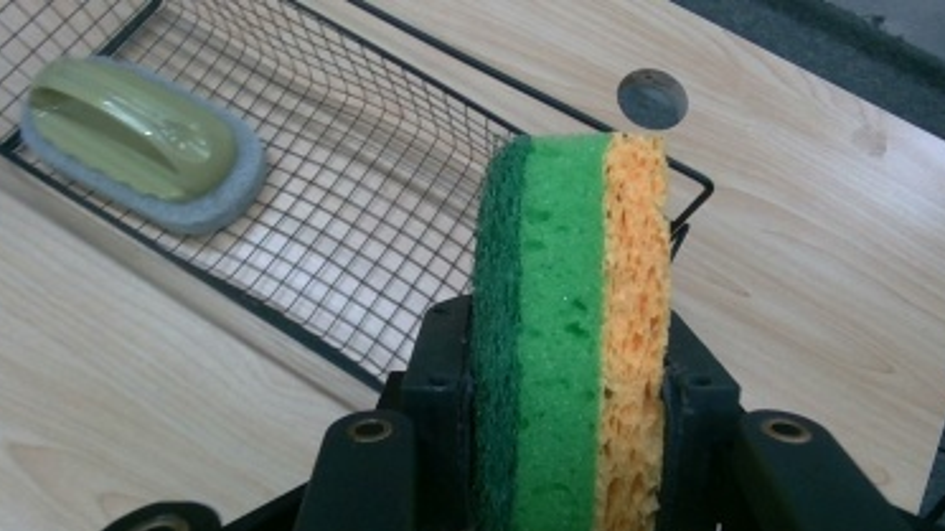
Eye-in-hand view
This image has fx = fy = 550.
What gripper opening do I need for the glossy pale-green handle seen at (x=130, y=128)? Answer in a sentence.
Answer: The glossy pale-green handle seen at (x=130, y=128) measures 5.8 cm across.
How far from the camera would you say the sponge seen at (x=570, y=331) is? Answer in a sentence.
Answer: Looking through the camera, the sponge seen at (x=570, y=331) is about 7.4 cm away.
